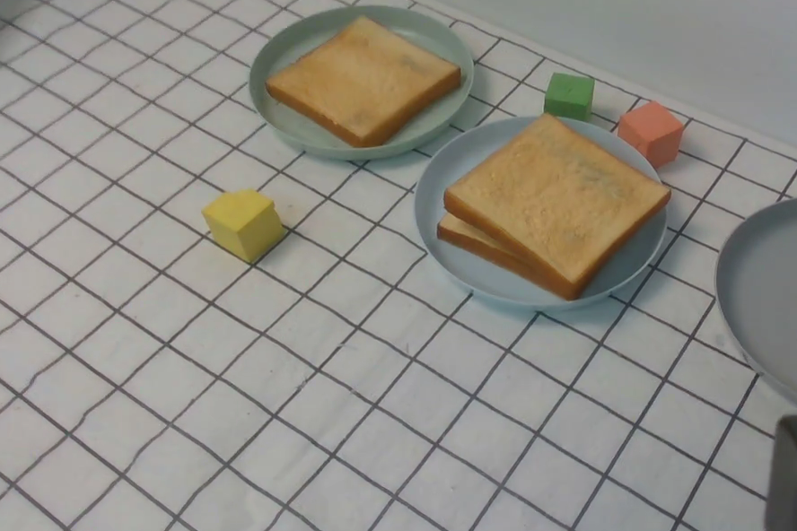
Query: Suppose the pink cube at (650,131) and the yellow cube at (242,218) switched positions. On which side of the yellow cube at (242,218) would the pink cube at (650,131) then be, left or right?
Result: left
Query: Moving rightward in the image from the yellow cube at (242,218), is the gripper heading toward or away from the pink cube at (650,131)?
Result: toward
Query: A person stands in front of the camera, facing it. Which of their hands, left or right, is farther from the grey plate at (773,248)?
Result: right
